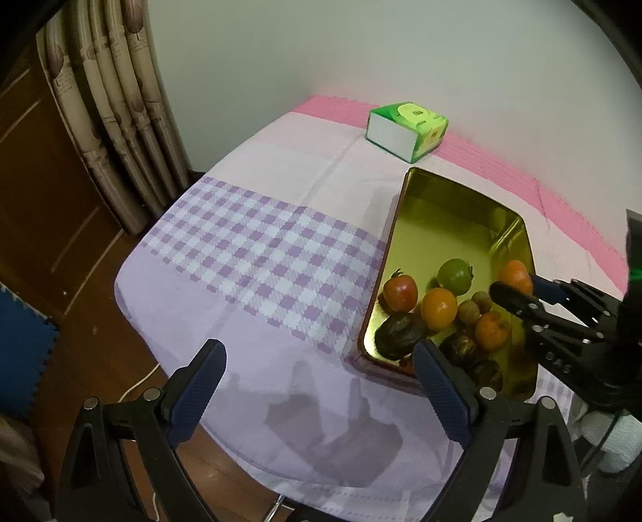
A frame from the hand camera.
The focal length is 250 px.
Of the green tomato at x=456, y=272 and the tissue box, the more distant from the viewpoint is the tissue box.
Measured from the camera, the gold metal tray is 29 cm away.
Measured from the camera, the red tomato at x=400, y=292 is 21 cm away.
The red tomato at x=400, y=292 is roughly 3 cm across.
